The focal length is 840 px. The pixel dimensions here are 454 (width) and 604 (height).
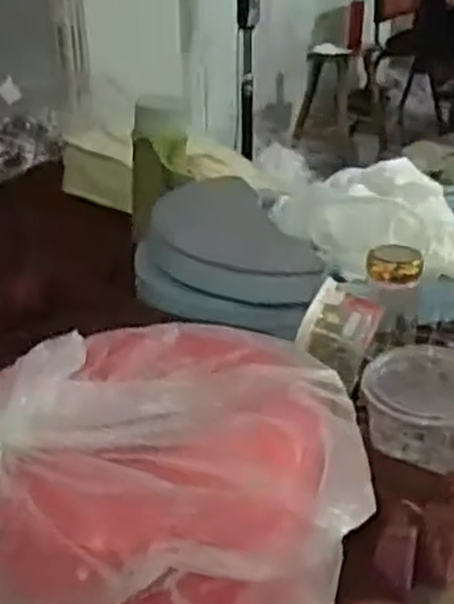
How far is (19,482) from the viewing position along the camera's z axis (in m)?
0.521

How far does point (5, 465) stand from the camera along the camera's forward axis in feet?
1.786

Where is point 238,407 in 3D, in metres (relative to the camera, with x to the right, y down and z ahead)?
(0.008, 0.075, 0.602)

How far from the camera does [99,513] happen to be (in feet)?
1.599

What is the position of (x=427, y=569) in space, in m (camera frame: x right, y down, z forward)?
(0.144, 0.192, 0.607)

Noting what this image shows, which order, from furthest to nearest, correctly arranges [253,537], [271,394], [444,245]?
[444,245]
[271,394]
[253,537]

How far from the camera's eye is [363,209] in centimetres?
94.9

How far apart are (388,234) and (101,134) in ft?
1.861

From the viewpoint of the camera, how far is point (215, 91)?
267.2 cm

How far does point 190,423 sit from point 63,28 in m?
1.475

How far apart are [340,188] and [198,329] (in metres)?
0.382

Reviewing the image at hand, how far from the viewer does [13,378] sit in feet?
1.961

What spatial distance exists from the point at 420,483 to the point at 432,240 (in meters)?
0.325

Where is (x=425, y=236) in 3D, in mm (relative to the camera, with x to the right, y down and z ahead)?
(216, -72, 923)

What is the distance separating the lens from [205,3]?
2.515 metres

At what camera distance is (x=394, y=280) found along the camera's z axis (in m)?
0.830

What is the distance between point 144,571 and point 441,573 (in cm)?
24.6

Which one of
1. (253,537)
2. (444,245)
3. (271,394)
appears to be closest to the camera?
(253,537)

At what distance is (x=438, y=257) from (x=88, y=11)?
1219 millimetres

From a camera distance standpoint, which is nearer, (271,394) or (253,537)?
(253,537)

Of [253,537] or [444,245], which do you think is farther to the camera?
[444,245]

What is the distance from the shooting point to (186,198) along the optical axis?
1.007 m
